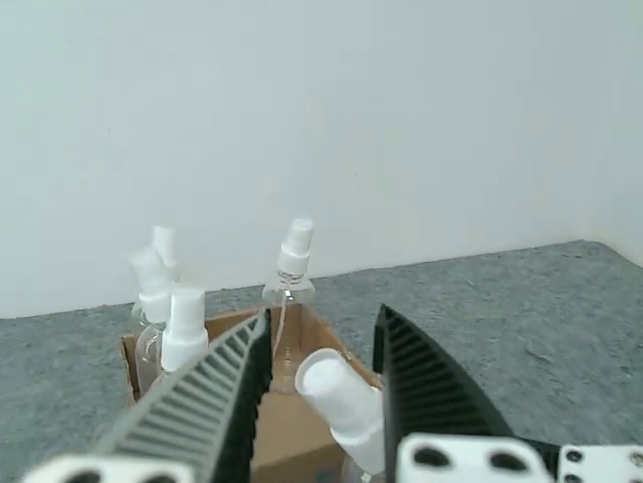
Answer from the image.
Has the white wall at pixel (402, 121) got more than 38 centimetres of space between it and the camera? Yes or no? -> yes
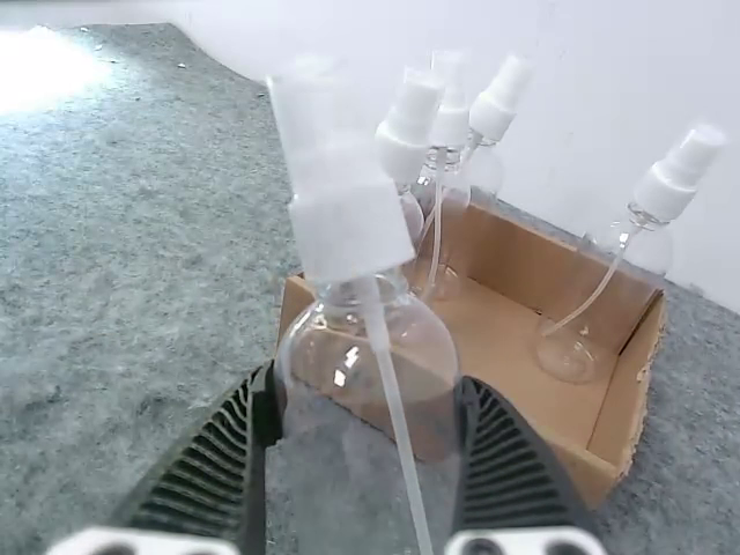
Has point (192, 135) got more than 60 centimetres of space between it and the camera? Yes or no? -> no
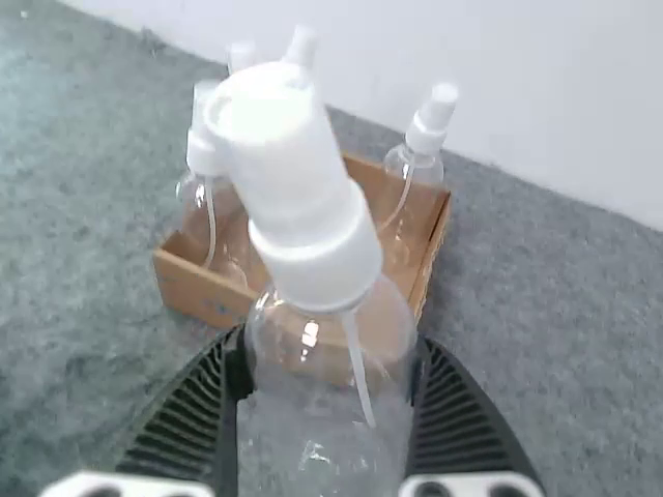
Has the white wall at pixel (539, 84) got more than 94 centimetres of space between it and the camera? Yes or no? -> no
